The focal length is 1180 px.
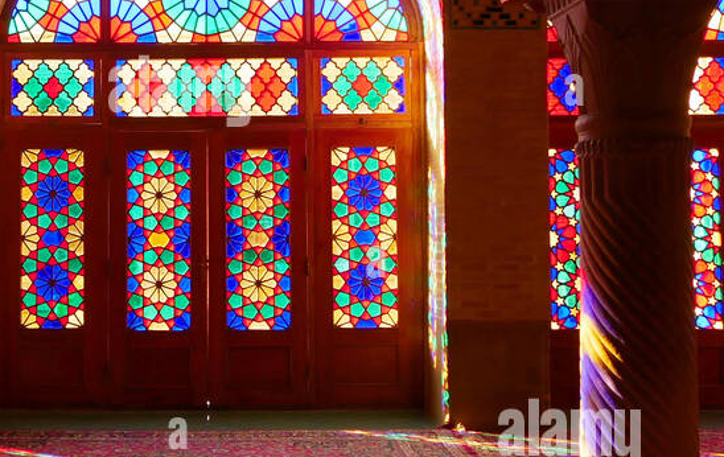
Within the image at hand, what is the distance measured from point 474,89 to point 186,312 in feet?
9.46

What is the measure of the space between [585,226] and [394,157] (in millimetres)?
4335

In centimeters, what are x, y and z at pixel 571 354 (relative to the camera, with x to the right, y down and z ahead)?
(161, 98, 977)

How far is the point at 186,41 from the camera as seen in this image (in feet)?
31.5

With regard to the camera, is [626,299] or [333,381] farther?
[333,381]

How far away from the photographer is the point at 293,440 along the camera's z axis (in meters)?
8.49

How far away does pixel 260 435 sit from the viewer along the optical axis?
868 centimetres

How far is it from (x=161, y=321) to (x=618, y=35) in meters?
5.16

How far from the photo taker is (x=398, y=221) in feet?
32.2

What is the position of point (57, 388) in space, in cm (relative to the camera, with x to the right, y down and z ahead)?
(-245, 130, 940)

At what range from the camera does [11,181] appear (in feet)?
30.4

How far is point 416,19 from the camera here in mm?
9797

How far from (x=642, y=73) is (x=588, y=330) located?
1181 millimetres

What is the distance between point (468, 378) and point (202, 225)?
7.85ft

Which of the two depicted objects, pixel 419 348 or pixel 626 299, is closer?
pixel 626 299

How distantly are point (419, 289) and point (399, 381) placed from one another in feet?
2.49

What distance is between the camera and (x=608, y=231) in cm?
547

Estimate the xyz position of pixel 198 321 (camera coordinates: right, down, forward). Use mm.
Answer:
(-1323, 758, 9572)

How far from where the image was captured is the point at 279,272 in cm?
964

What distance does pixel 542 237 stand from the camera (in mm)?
9169
